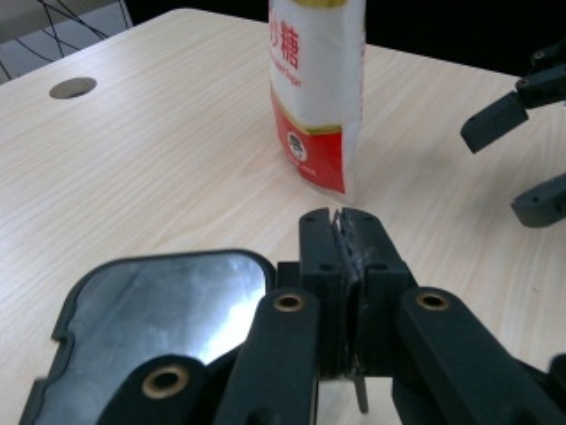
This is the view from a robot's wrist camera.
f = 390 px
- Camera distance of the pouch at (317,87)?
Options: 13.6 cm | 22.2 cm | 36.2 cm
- 22.2 cm
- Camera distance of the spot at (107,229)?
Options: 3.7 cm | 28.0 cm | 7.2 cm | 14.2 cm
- 28.0 cm
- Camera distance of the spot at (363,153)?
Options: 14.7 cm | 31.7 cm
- 31.7 cm
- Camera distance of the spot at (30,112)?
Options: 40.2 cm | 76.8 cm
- 40.2 cm
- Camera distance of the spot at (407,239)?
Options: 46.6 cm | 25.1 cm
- 25.1 cm
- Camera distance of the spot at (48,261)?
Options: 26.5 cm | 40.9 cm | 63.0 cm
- 26.5 cm
